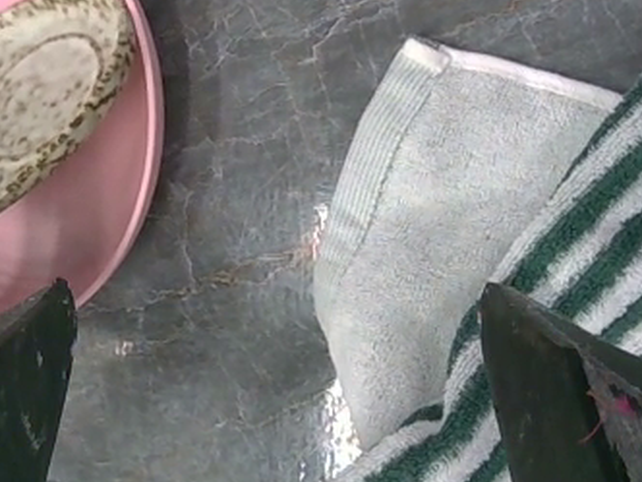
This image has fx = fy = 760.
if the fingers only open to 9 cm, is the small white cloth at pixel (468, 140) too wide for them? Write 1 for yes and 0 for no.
0
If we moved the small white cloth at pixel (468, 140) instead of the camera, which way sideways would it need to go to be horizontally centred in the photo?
Left
